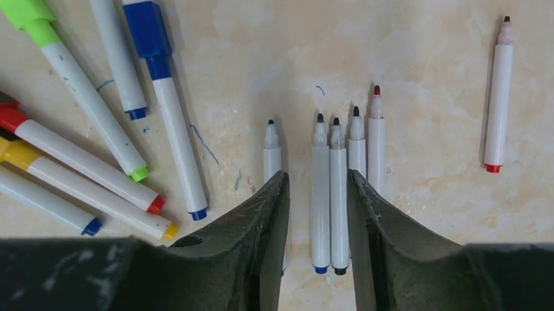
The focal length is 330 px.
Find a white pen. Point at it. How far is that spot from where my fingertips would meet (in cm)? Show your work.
Where the fingertips would meet: at (318, 177), depth ≈ 14.9 cm
White pen: at (502, 65), depth ≈ 18.2 cm
Forward = object depth - fingertip depth = 18.2 - 14.9 = 3.3 cm
Right of the fingertips ≈ 10.0 cm
Down from the fingertips ≈ -5.7 cm
Straight-line distance = √(forward² + right² + down²) = √(3.3² + 10.0² + (-5.7)²) = 12.0 cm
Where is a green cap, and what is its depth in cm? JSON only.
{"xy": [23, 6], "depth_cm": 14.2}
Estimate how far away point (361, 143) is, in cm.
17.5
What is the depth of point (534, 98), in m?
0.194
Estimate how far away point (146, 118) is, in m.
0.166
